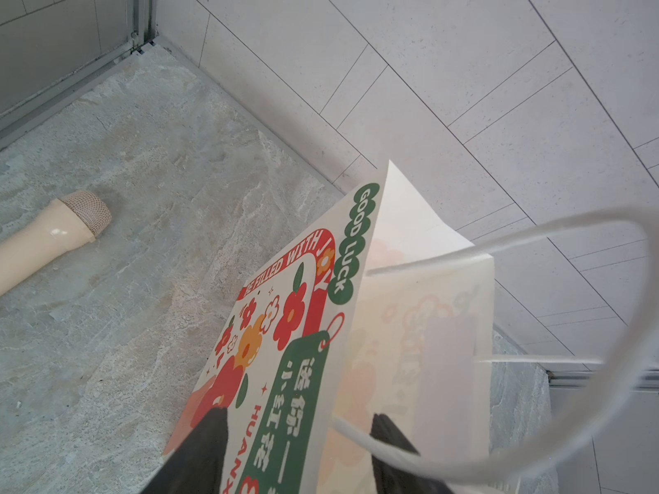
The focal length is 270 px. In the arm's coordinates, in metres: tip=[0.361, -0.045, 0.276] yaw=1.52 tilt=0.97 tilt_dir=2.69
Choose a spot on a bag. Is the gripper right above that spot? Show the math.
Bag: pixel (345, 342)
Going straight down, the gripper lands at: (176, 399)
Offset right in the image ≈ 0.017 m
Offset up in the image ≈ 0.024 m
Image right, in the arm's axes = (cos(yaw), sin(yaw)) = (cos(1.52), sin(1.52)) = (0.051, 0.999)
Image up, in the arm's axes = (-sin(yaw), cos(yaw)) = (-0.999, 0.051)
Move = offset right × image right + offset up × image up = 0.017 × (0.051, 0.999) + 0.024 × (-0.999, 0.051) = (-0.023, 0.018) m
Goal = tip + move = (0.361, -0.045) + (-0.023, 0.018) = (0.338, -0.027) m
Length of the move = √((-0.023)² + 0.018²) = 0.029 m
Lined up (within 0.02 m)? 0.029 ≥ 0.02, so no
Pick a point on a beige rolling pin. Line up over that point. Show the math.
Beige rolling pin: pixel (2, 265)
Going straight down, the gripper lands at: (176, 399)
Offset right in the image ≈ -0.166 m
Offset up in the image ≈ 0.107 m
Image right, in the arm's axes = (cos(yaw), sin(yaw)) = (cos(1.52), sin(1.52)) = (0.051, 0.999)
Image up, in the arm's axes = (-sin(yaw), cos(yaw)) = (-0.999, 0.051)
Move = offset right × image right + offset up × image up = -0.166 × (0.051, 0.999) + 0.107 × (-0.999, 0.051) = (-0.115, -0.160) m
Goal = tip + move = (0.361, -0.045) + (-0.115, -0.160) = (0.246, -0.205) m
Length of the move = √((-0.115)² + (-0.160)²) = 0.197 m
Lined up before moving (within 0.02 m)? 0.197 ≥ 0.02, so no
